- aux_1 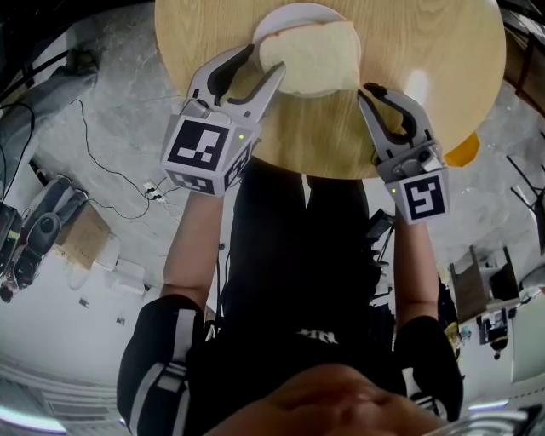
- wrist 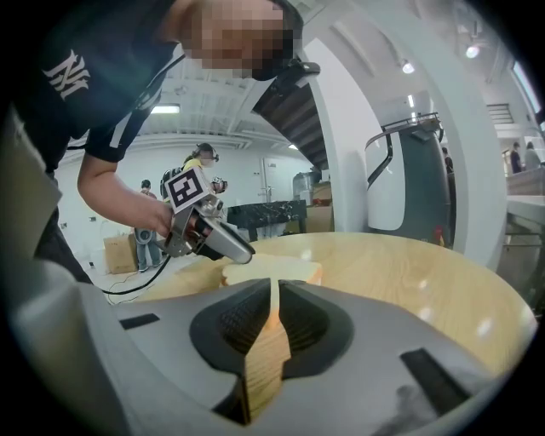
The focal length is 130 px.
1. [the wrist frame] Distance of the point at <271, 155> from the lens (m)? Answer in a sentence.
As far as I can tell, the point at <271, 155> is 3.21 m from the camera.
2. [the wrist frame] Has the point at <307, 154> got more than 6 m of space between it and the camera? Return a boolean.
false
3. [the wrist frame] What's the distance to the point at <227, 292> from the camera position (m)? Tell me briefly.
The point at <227, 292> is at a depth of 0.08 m.
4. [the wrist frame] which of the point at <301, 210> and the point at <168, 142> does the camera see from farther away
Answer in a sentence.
Of the point at <301, 210> and the point at <168, 142>, the one farther from the camera is the point at <168, 142>.
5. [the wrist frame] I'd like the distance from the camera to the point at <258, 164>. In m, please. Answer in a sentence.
From the lens, the point at <258, 164> is about 3.06 m away.
